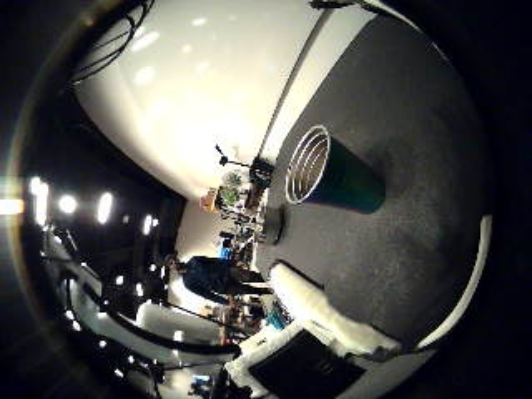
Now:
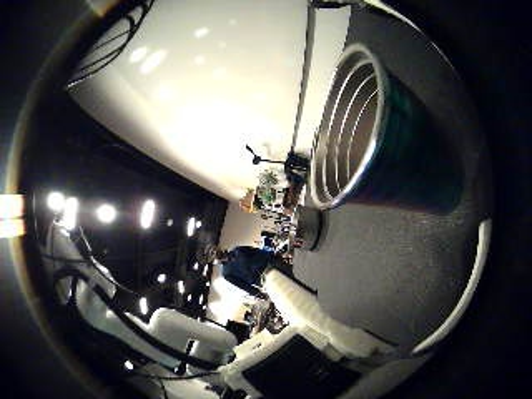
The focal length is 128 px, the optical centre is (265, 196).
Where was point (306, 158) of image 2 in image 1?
[272, 164]
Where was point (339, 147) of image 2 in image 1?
[303, 173]
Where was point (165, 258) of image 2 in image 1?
[122, 258]
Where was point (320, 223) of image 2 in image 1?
[281, 222]
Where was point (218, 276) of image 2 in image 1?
[176, 279]
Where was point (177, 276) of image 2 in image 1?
[135, 278]
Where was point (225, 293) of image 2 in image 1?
[184, 296]
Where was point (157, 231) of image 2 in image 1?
[113, 228]
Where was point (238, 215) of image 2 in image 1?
[197, 214]
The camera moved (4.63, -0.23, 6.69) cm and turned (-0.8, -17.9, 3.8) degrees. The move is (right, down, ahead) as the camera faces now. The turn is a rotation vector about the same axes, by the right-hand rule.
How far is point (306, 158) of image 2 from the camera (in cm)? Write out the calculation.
Match in image 1: (272, 164)
Lens distortion: small
With the camera's turn undone = (272, 164) rotated by (0.8, 17.9, -3.8) degrees = (312, 158)
Parallax in x = 312 - 306 = 6 px, too small to triangulate
Depth ≈ 120.5 cm
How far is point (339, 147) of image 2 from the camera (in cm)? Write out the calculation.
Match in image 1: (303, 173)
Lens distortion: too large to triangulate
Depth ≈ 9.0 cm
